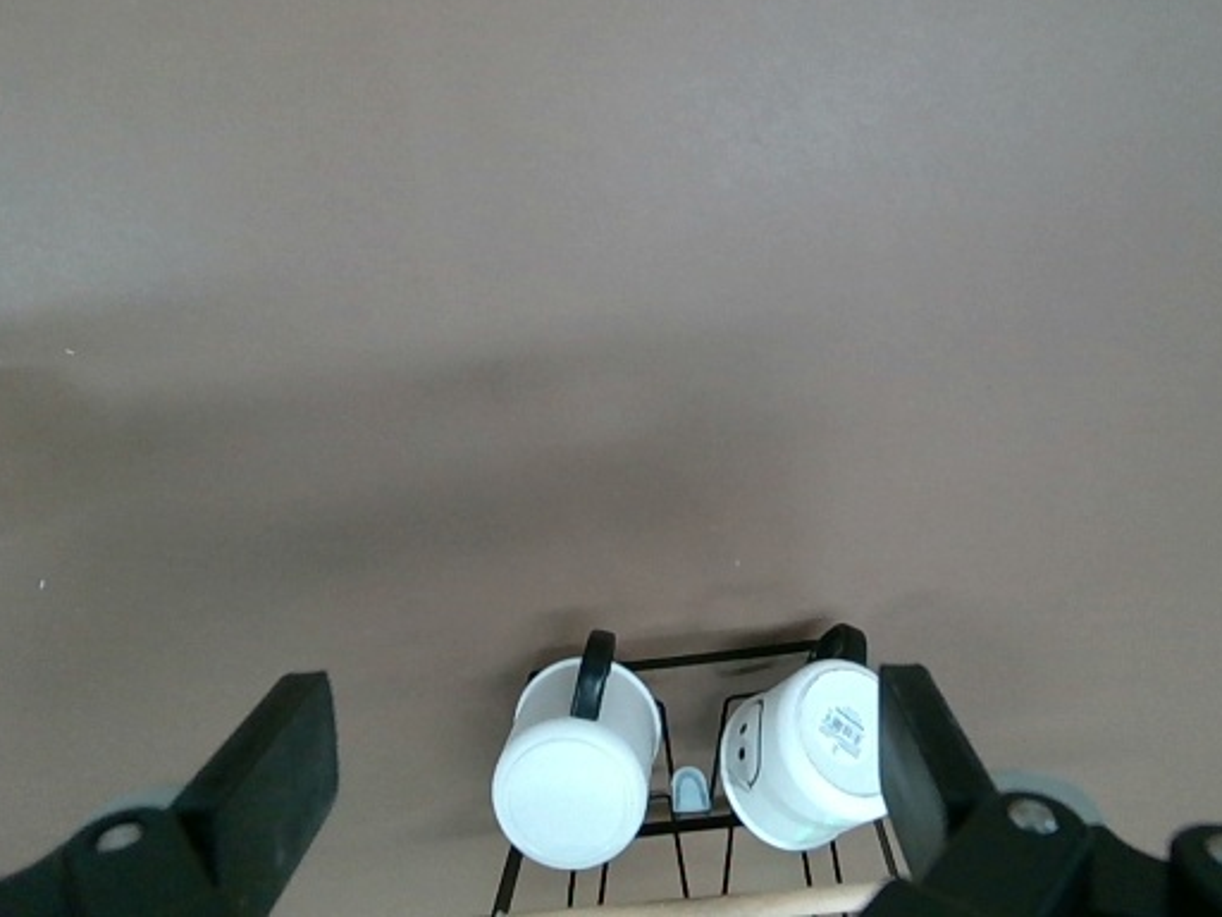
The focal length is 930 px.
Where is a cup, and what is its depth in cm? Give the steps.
Pixel: (576, 762)
Edge pixels: (514, 728), (648, 773)
Size in pixels = sqrt((648 - 514)^2 + (773 - 728)^2) = 141 px
Real size ≈ 7.8 cm
Depth = focal length * real size / size in pixels = 930 * 7.8 / 141 = 51.4 cm
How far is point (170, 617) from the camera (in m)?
0.65
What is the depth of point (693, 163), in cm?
59.4
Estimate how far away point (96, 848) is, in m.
0.10
